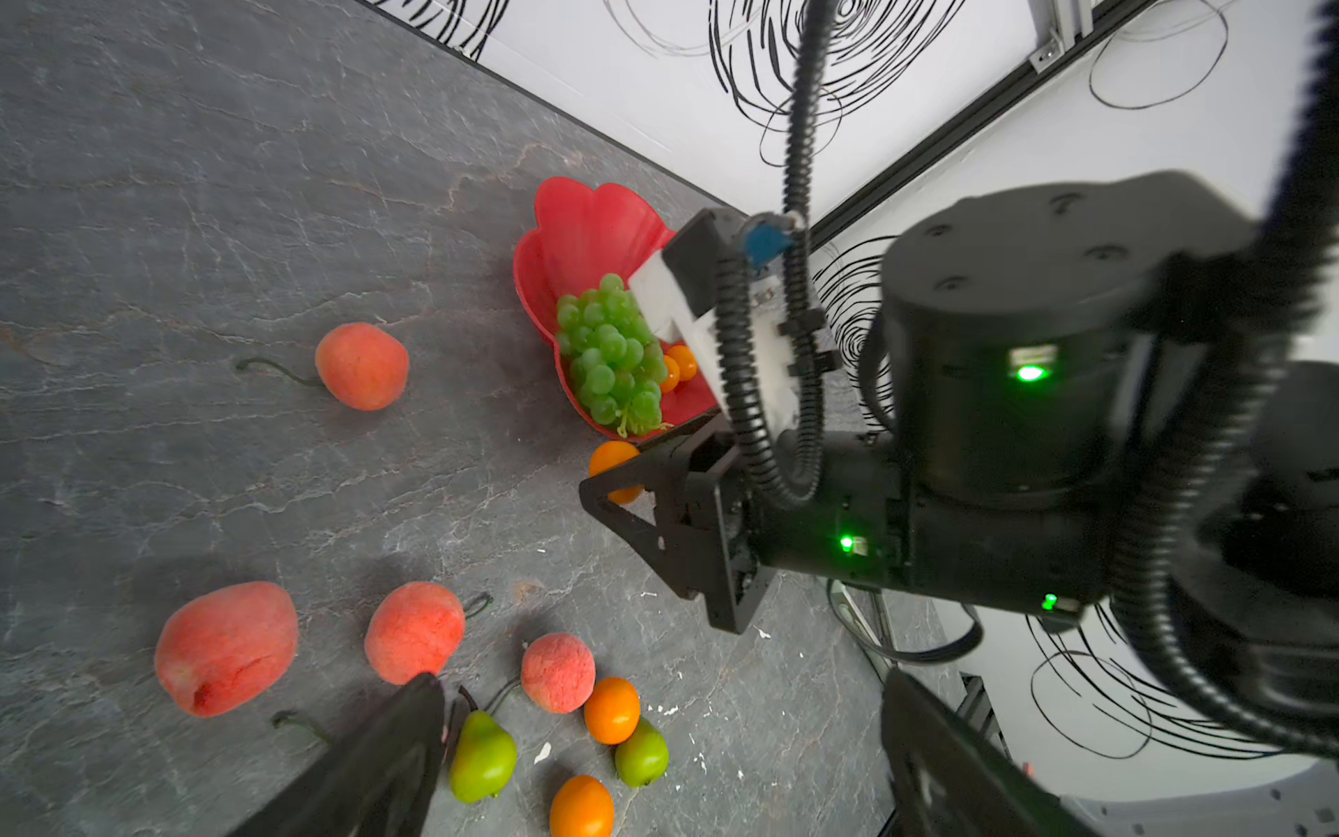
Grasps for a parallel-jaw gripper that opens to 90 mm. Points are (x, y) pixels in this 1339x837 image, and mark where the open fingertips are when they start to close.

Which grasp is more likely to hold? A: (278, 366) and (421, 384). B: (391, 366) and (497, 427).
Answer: A

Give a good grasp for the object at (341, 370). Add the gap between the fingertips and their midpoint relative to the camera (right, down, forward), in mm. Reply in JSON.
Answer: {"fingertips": [[288, 352], [414, 407]], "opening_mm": 62, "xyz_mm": [-168, -22, 255]}

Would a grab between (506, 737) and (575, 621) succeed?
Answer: Yes

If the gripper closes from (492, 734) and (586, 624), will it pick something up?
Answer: Yes

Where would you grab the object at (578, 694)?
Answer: [[542, 738], [545, 615]]

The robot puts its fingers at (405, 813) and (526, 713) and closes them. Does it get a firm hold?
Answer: No

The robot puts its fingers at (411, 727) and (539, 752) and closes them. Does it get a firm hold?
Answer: Yes

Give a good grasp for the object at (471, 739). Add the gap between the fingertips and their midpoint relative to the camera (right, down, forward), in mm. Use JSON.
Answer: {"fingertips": [[414, 769], [527, 743]], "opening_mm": 56, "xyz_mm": [-95, 155, 234]}

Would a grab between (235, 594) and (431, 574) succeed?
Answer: No

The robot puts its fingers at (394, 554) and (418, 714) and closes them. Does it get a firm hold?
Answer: Yes

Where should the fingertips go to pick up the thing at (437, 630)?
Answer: [[393, 568], [418, 697]]

